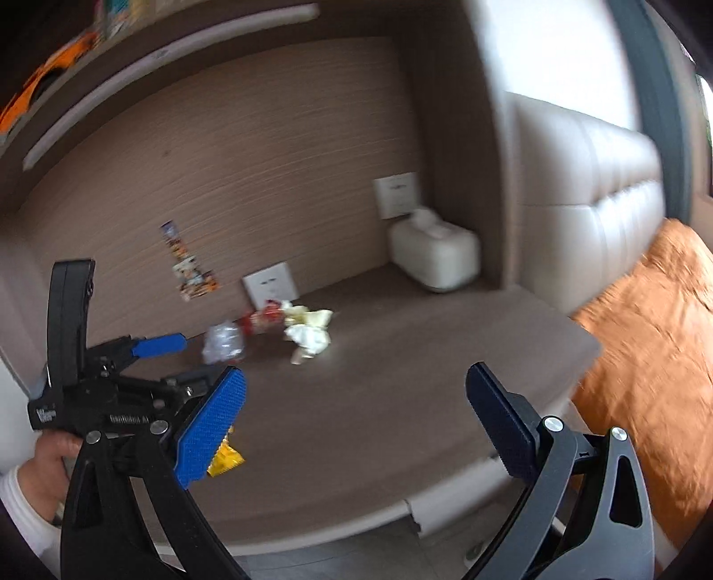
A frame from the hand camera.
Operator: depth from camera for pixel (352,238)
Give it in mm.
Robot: 543 millimeters
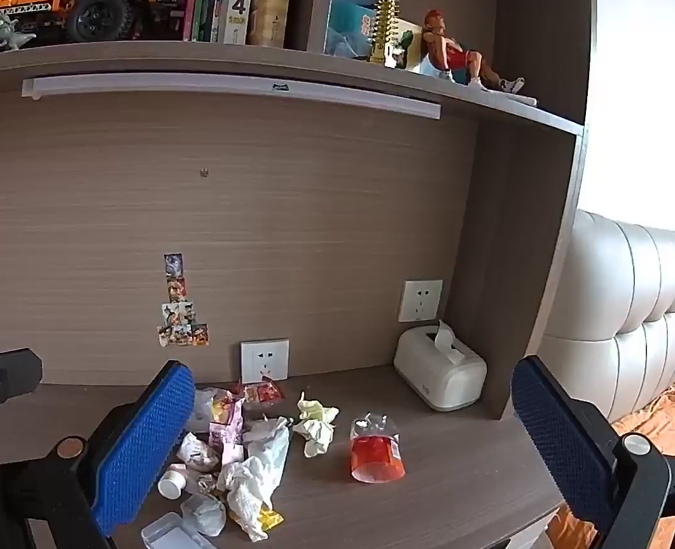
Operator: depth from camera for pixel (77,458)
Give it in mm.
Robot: 65 millimeters
